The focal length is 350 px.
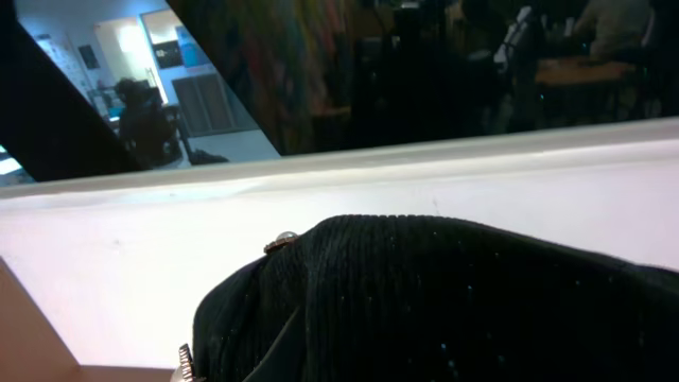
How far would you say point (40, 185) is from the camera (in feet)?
1.800

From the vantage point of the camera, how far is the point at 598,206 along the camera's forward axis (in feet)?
1.232

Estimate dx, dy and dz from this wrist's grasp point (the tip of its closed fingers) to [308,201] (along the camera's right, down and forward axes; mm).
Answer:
(-42, -22, 340)

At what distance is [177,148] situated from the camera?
1.677 feet

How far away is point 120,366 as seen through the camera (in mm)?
660

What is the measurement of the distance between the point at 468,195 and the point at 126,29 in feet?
1.596

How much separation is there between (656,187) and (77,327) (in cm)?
90.5

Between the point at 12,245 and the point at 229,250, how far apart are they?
39.9 centimetres

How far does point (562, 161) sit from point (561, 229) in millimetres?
82

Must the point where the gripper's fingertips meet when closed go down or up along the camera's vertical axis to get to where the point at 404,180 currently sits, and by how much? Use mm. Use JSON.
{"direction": "up", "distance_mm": 46}

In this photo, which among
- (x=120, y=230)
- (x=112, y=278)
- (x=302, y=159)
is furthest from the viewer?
(x=112, y=278)

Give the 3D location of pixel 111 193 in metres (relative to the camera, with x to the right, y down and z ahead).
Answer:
(-0.332, 0.003, 0.493)

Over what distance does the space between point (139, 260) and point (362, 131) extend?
1.303 feet

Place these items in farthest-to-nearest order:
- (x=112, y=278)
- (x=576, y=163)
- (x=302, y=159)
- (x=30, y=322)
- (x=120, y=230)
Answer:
(x=30, y=322)
(x=112, y=278)
(x=120, y=230)
(x=302, y=159)
(x=576, y=163)

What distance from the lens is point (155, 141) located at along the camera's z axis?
20.20 inches

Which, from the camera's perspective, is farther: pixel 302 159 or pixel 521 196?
pixel 302 159

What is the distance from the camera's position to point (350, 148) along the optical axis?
1.556 feet

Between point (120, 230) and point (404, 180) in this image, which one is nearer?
point (404, 180)

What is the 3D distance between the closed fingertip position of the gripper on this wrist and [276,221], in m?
0.371

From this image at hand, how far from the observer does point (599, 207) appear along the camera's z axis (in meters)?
0.376

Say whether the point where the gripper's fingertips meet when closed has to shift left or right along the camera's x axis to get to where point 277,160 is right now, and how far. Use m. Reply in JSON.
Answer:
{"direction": "left", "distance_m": 0.086}

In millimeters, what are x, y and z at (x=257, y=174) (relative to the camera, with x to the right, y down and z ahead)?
(-110, -22, 448)

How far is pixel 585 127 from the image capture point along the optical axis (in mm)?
397

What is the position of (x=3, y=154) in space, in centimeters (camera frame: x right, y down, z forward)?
(-56.2, -6.2, 56.7)

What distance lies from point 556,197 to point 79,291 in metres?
0.743

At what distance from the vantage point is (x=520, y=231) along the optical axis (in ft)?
1.318

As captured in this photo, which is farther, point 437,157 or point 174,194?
point 174,194
